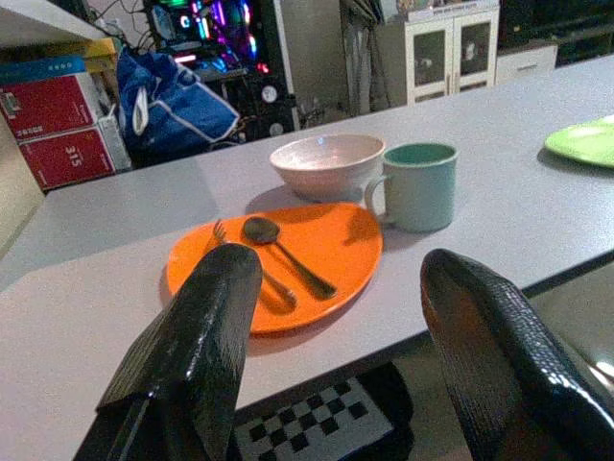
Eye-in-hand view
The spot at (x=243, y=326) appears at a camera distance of 0.087 m.
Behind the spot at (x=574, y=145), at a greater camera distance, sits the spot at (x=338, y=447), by 0.124 m.
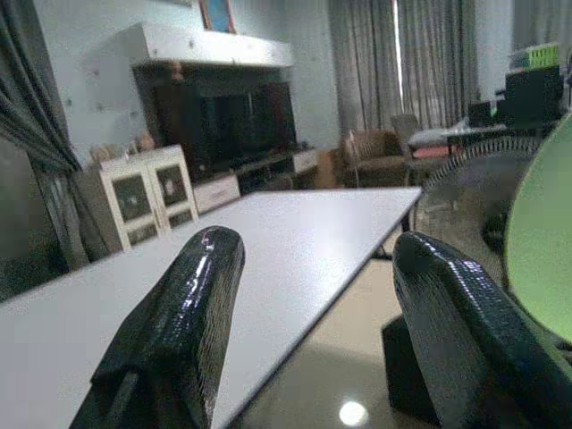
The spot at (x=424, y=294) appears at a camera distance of 0.083 m.
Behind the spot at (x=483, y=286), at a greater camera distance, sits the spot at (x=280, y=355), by 0.421 m.
